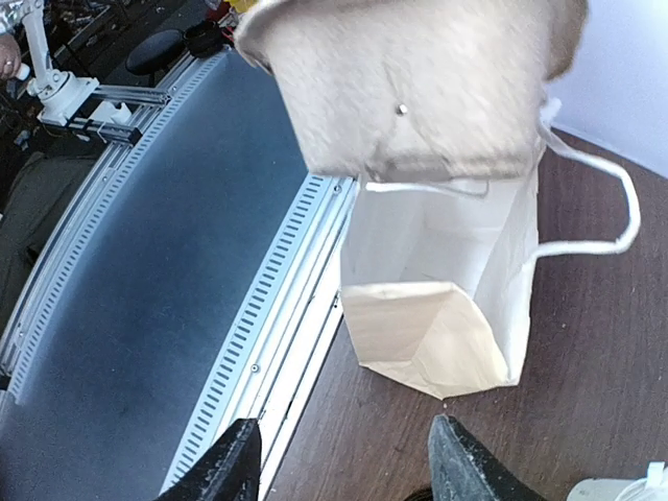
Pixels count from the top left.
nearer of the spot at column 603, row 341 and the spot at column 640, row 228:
spot at column 603, row 341
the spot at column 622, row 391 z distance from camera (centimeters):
35
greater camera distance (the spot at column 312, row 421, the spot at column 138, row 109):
spot at column 138, row 109
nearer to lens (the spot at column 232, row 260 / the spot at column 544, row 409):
spot at column 544, row 409
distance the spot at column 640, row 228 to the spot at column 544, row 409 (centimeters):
36
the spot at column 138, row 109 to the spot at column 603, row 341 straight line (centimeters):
96
